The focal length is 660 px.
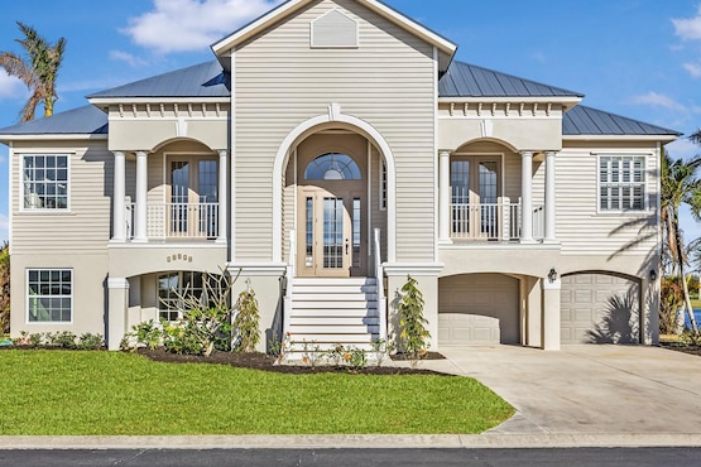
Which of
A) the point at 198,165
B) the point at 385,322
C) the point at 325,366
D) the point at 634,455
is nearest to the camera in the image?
the point at 634,455

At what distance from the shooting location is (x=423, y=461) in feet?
24.4

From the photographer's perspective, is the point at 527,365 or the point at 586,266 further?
the point at 586,266

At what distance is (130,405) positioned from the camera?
9.66 m

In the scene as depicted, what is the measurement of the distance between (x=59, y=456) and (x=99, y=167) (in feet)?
38.9

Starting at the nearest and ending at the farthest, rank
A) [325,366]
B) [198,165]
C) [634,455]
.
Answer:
[634,455]
[325,366]
[198,165]

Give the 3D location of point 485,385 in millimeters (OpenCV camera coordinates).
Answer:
(2370, 2670, 11601)

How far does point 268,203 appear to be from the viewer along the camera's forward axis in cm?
1574

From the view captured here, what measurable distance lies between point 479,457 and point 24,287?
14581 millimetres

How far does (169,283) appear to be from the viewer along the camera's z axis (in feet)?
59.4

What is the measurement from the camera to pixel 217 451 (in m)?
7.78

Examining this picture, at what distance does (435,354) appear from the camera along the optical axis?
1506cm

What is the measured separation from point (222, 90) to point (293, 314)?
6.07 meters

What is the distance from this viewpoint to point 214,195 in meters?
17.8

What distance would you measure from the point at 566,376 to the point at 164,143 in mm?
10897

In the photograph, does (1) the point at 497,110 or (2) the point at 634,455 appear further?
(1) the point at 497,110

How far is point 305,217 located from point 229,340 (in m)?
4.17

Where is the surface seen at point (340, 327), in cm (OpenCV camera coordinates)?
(-23, 209, 1459)

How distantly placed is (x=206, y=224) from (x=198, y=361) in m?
5.02

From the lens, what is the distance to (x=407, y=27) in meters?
15.6

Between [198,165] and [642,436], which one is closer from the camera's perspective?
[642,436]

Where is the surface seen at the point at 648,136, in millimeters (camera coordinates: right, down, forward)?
(8060, -2616, 17864)

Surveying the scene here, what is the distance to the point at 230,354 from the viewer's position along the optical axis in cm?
1453
